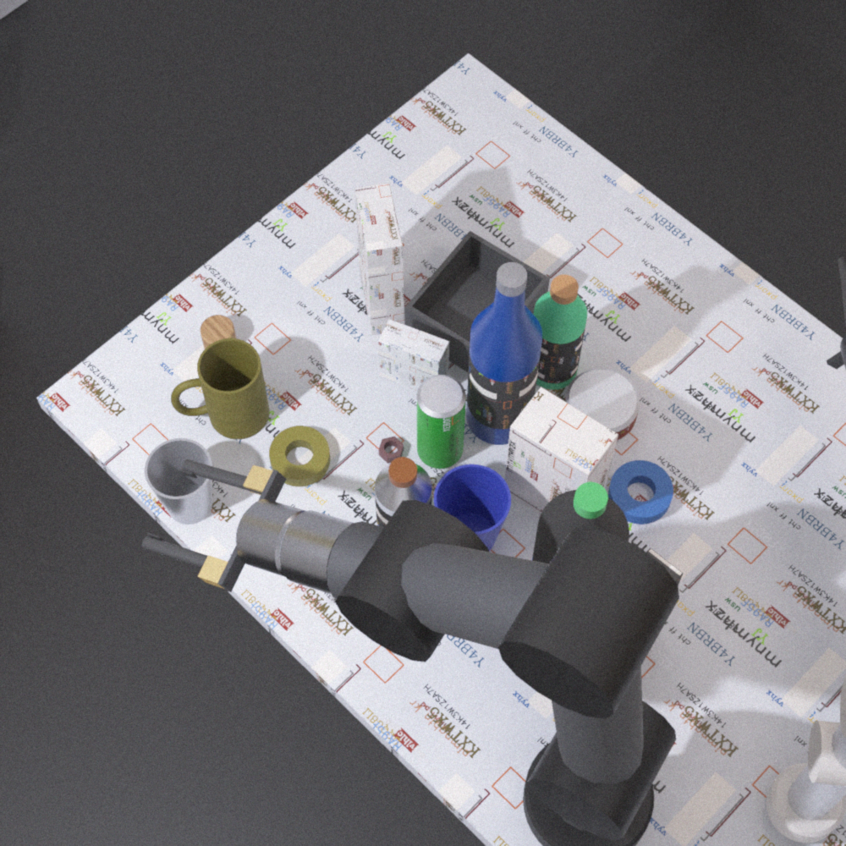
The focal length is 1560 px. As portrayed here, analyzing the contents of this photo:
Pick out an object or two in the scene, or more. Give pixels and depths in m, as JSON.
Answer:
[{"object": "mug", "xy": [227, 375], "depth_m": 1.798}, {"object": "can", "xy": [440, 421], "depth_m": 1.673}]

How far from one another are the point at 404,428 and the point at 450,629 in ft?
1.71

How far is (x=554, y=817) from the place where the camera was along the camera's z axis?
1.57 metres

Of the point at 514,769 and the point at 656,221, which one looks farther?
the point at 656,221

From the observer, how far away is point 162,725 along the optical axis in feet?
7.88

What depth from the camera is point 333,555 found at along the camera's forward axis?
4.651 ft

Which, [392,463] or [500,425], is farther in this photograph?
[500,425]

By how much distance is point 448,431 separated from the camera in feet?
5.56

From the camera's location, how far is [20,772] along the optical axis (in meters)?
2.37

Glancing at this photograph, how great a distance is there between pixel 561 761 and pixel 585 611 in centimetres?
31.7

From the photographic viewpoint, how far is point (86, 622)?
8.127ft

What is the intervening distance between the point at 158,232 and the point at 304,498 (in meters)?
1.19

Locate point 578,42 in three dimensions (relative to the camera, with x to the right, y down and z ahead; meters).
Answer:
(0.300, -0.735, 3.021)

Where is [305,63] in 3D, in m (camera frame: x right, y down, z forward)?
(-0.225, -0.689, 2.997)

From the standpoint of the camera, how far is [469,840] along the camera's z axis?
2.32 m

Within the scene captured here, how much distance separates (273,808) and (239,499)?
2.488 feet

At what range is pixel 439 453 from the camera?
5.716ft

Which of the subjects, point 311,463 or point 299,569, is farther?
point 311,463
